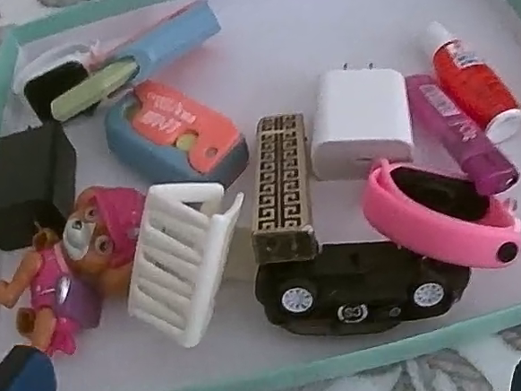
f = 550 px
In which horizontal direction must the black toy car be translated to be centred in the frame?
Left

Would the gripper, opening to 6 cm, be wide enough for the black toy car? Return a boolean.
True

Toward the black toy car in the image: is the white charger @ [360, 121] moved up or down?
Down

